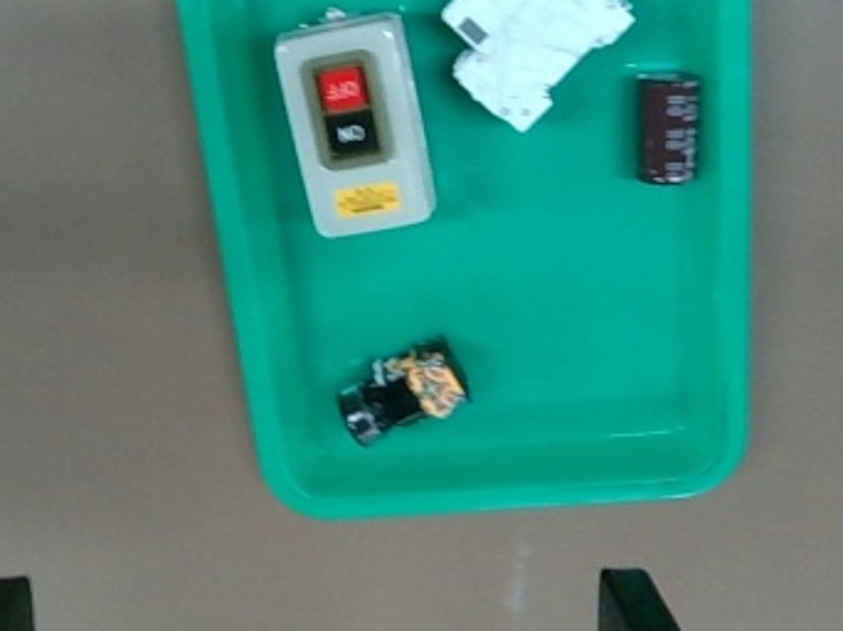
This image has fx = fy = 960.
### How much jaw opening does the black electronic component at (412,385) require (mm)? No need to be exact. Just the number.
37

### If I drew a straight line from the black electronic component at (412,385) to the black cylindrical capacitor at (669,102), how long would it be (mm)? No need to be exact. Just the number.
194

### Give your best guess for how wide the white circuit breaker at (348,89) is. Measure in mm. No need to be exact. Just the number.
58

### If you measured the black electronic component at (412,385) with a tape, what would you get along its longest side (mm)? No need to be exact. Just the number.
69

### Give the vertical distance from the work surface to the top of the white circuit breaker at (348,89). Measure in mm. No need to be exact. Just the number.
49

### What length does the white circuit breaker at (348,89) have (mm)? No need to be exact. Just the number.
100

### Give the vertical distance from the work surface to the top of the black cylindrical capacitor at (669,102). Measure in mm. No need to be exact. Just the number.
24

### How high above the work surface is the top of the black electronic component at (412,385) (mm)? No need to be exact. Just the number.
30

